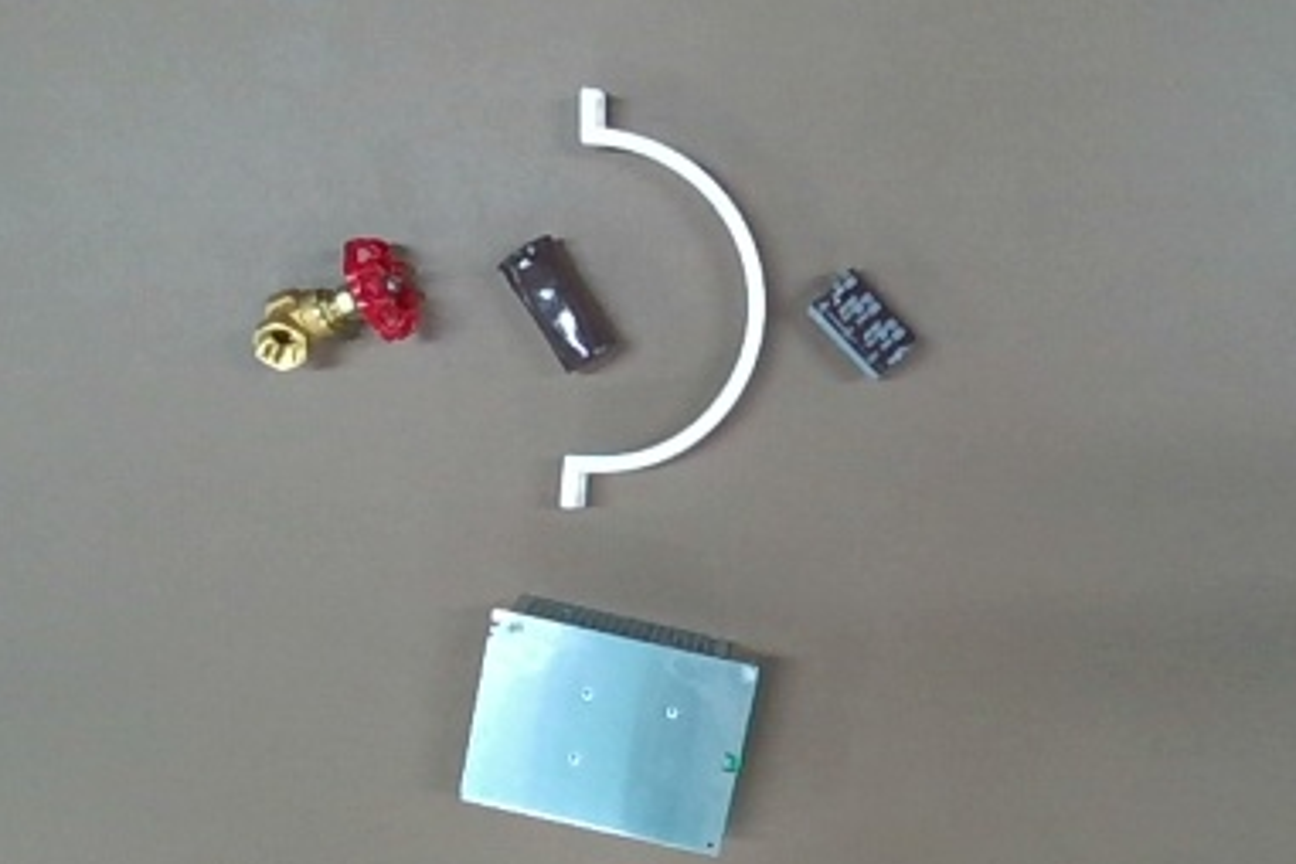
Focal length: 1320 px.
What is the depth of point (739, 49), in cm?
62.3
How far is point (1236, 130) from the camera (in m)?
0.616
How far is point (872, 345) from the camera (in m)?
0.616
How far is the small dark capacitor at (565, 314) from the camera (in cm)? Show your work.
Actual size ≈ 6.4 cm
Edges: (526, 247), (595, 364)
Size in pixels = sqrt((595 - 526)^2 + (364 - 247)^2) = 136 px
Distance = focal length * actual size / size in pixels = 1320 * 6.4 / 136 = 62.1 cm
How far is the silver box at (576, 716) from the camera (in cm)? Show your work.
Actual size ≈ 13.0 cm
Edges: (477, 694), (743, 753)
Size in pixels = sqrt((743 - 477)^2 + (753 - 694)^2) = 272 px
Distance = focal length * actual size / size in pixels = 1320 * 13.0 / 272 = 63.1 cm
